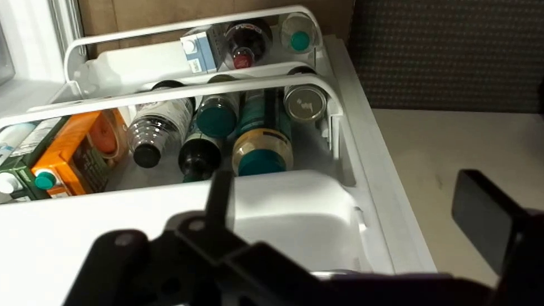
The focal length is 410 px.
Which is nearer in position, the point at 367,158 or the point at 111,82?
the point at 367,158

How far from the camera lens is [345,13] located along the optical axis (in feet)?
3.86

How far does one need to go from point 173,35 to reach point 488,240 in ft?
3.42

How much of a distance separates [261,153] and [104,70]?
696 mm

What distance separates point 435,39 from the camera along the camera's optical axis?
122.7cm

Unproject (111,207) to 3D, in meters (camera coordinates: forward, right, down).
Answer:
(0.522, -0.205, 0.070)

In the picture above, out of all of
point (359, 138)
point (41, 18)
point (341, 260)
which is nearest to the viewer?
point (341, 260)

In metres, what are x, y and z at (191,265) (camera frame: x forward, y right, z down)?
(0.112, -0.022, 0.031)

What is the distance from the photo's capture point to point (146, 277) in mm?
108

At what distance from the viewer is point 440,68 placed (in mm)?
1283

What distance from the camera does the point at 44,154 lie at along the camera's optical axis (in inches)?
23.73

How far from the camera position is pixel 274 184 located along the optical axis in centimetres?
49.8

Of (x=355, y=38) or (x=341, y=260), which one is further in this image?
(x=355, y=38)

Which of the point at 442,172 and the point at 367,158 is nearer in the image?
the point at 367,158

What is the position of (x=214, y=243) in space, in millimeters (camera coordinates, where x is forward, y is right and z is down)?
(108, -15, 24)

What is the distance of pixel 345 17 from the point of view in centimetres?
118.4

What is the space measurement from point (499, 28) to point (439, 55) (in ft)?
0.59

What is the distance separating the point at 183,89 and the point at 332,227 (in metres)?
0.35

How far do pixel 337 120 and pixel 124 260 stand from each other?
56.8 centimetres

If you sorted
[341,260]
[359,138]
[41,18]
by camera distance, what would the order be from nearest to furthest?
[341,260], [359,138], [41,18]

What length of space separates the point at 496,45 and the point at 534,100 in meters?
0.26

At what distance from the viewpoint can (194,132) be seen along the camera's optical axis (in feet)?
2.22

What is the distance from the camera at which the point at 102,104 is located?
67.4 centimetres
